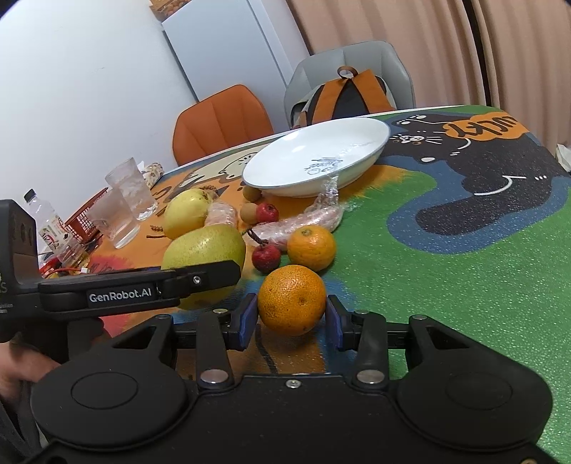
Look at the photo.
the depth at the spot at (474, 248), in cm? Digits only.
17.3
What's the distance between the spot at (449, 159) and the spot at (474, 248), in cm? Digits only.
15.5
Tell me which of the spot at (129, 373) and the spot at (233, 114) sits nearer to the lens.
spot at (129, 373)
